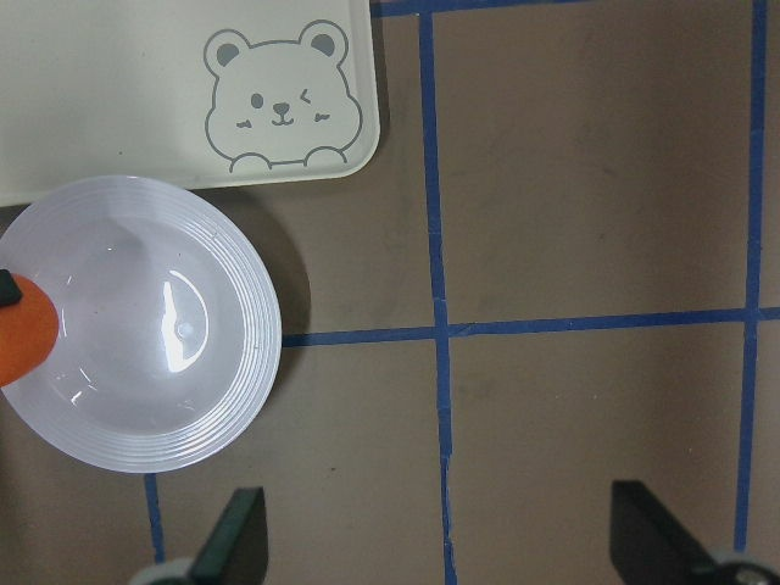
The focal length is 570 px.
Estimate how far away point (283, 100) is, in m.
0.412
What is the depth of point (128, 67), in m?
0.411
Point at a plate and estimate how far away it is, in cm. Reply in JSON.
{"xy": [159, 365], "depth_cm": 44.7}
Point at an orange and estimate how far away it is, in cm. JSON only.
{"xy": [23, 330], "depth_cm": 35.8}
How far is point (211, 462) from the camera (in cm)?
46.7
